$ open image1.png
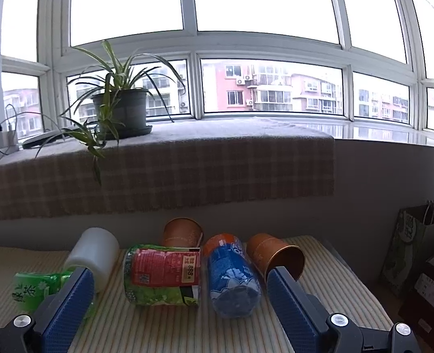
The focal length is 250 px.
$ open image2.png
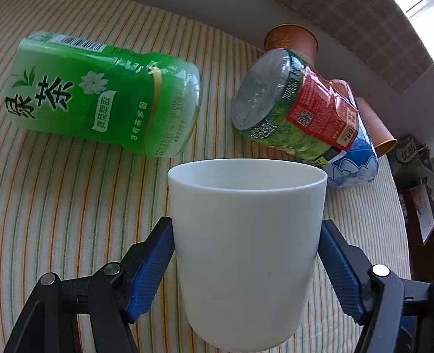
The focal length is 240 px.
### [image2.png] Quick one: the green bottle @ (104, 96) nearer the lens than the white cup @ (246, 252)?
no

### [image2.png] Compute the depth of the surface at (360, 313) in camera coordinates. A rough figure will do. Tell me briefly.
That's 6 cm.

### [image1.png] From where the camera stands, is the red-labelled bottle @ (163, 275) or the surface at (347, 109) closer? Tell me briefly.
Going with the red-labelled bottle @ (163, 275).

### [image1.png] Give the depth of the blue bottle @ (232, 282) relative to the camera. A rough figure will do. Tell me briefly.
Maybe 27 cm.

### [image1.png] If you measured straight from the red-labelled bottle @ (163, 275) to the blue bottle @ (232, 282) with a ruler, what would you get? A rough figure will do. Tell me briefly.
Estimated: 8 cm.

